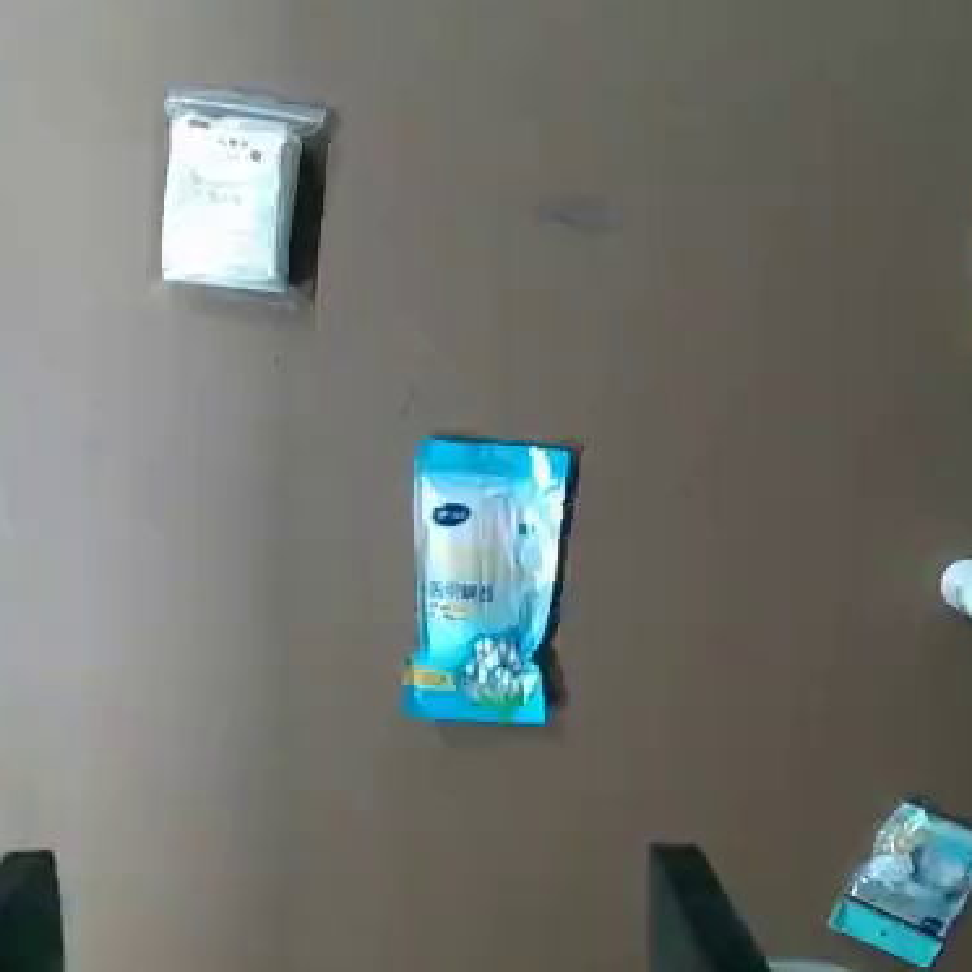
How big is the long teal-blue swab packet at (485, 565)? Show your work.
True span ≈ 17.1 cm
Endpoints: (474, 720), (495, 445)
Apparent span = √((495 − 474)² + (720 − 445)²) = 276 px
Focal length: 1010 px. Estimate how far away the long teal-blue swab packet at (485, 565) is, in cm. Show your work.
Distance = focal length × true span / apparent span = 1010 × 17.1 / 276 = 62.6 cm
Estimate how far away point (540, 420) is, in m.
0.613
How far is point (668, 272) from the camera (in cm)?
59.6
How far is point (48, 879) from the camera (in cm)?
13.6
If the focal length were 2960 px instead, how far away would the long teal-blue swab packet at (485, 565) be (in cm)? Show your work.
Distance = focal length × true span / apparent span = 2960 × 17.1 / 276 = 183.4 cm
